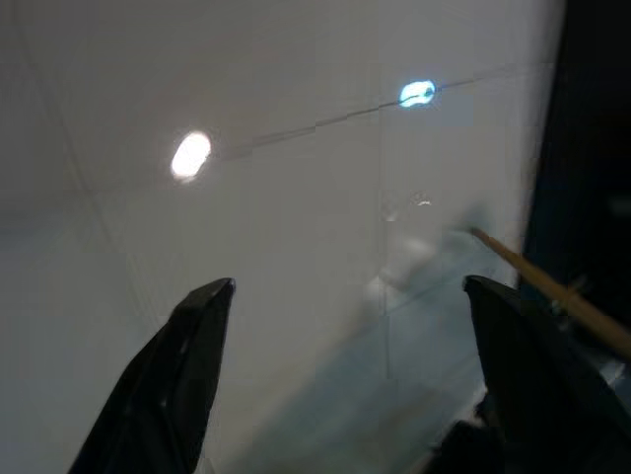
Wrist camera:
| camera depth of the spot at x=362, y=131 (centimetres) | 86 |
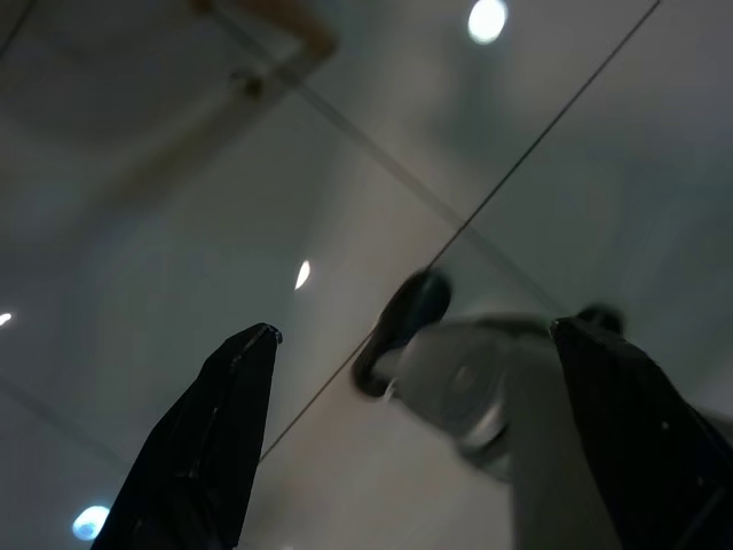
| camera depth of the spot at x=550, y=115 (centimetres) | 56 |
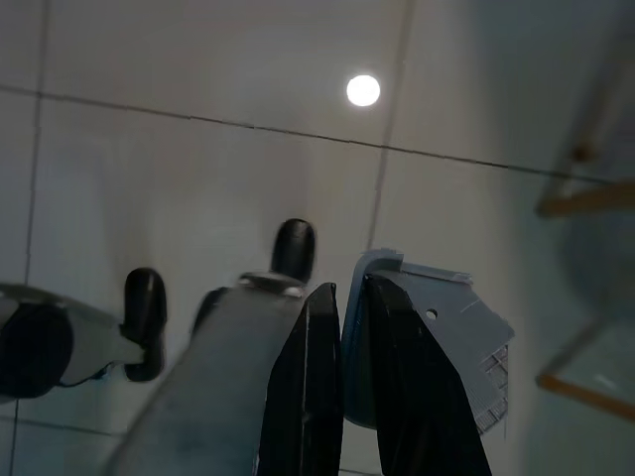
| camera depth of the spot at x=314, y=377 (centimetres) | 7 |
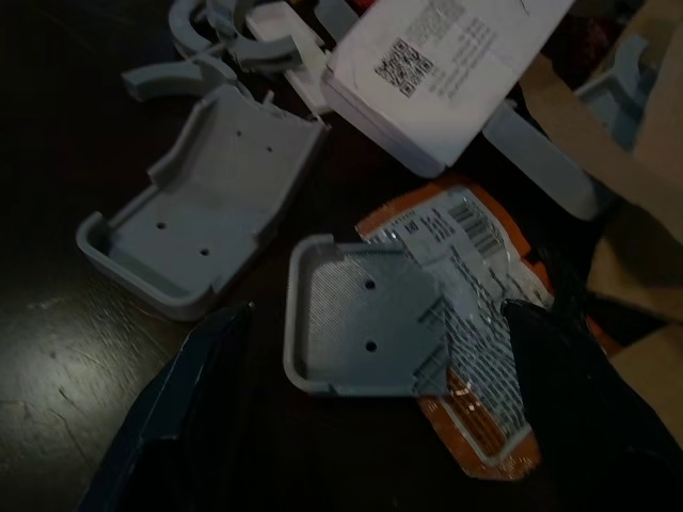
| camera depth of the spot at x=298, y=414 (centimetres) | 12 |
